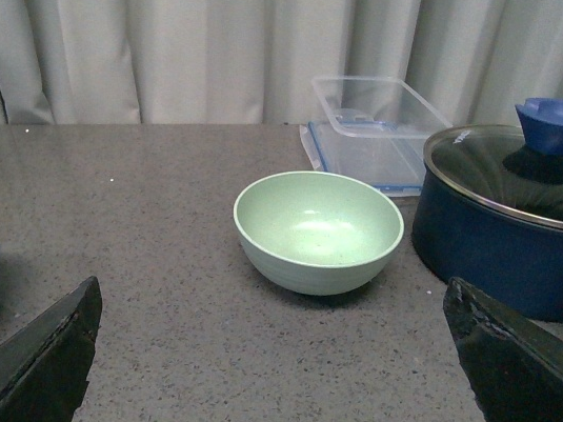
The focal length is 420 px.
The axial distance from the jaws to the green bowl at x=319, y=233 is 25.2 centimeters.
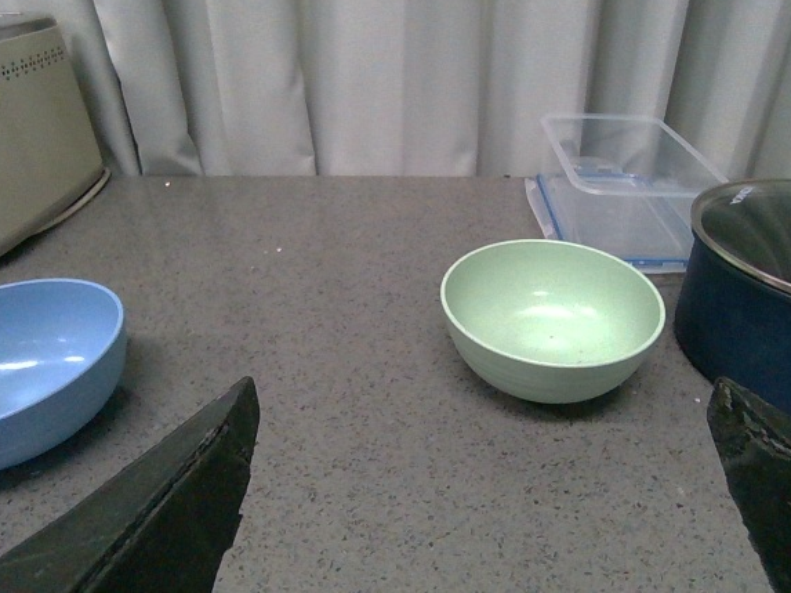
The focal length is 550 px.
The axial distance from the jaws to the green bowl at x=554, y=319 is 25.0 centimeters.
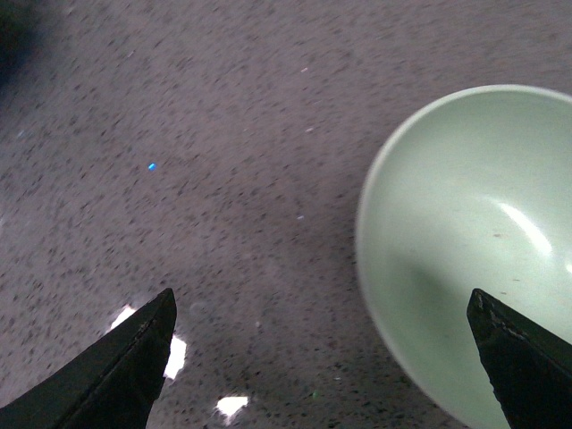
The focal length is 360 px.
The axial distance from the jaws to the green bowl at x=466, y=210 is 8.4 centimeters.
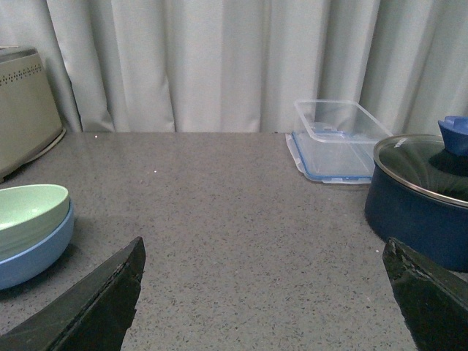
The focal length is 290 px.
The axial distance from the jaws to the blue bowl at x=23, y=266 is 11.9 centimeters.
